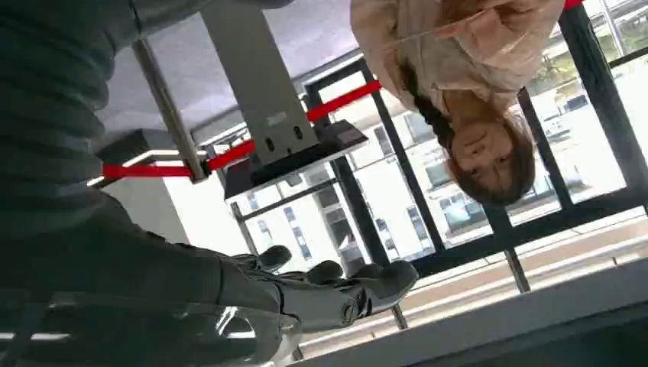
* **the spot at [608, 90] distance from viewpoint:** 2.90 m.
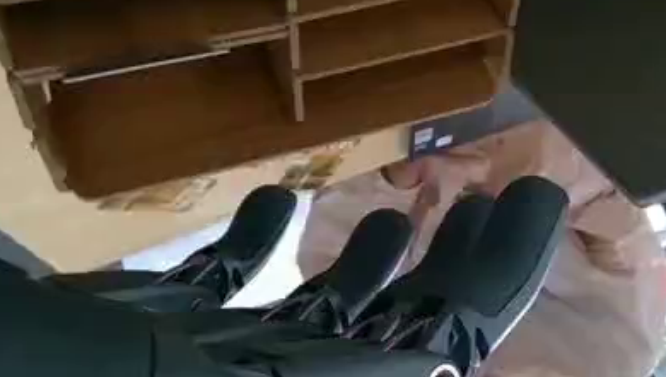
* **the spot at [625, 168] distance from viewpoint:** 0.29 m.
